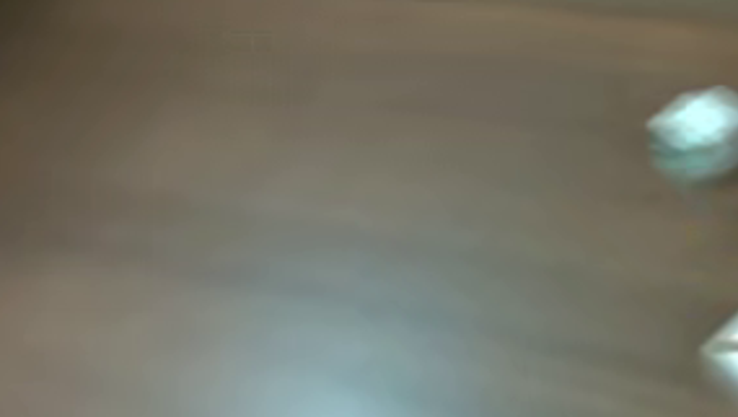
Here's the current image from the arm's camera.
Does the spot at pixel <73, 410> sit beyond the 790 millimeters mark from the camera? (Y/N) N.
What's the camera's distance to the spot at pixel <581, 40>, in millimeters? 518 millimeters from the camera.
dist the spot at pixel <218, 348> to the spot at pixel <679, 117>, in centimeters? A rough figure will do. approx 28 centimeters
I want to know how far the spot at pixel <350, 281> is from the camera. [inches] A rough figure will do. Roughly 19 inches.
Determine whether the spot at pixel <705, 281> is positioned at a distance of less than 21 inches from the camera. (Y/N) Y.
